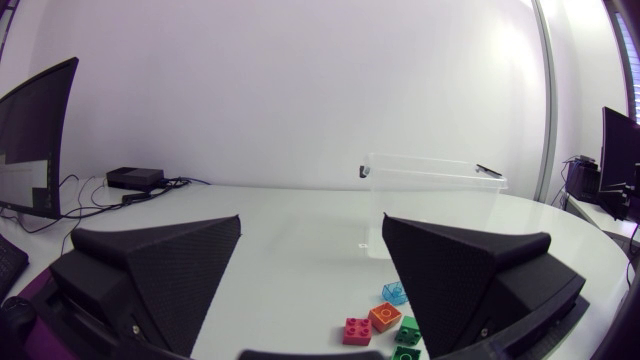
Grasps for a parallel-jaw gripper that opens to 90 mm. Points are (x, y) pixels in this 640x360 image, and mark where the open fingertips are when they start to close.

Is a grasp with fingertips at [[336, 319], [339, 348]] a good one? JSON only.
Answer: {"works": false, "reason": "slips"}

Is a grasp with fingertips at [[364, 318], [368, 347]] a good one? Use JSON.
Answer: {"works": false, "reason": "blocked"}

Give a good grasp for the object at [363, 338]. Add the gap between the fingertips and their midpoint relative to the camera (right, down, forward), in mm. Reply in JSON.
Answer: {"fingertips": [[349, 357], [351, 312]], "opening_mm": 77, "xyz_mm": [49, 209, 217]}

